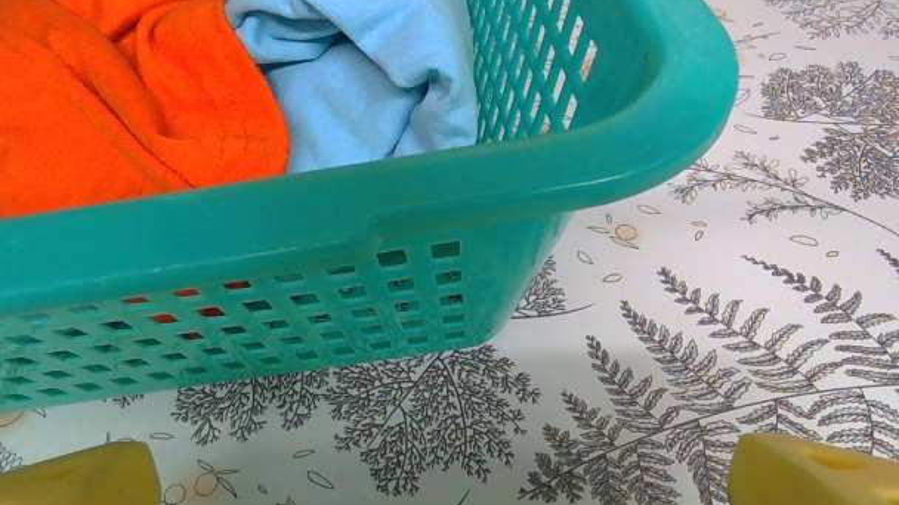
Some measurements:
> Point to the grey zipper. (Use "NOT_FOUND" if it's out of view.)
NOT_FOUND
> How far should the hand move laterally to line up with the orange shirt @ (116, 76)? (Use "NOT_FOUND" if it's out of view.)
Close to 108 mm to the left.
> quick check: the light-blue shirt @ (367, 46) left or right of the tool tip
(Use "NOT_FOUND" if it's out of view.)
The light-blue shirt @ (367, 46)? left.
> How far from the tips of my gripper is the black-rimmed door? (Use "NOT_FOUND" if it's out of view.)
NOT_FOUND
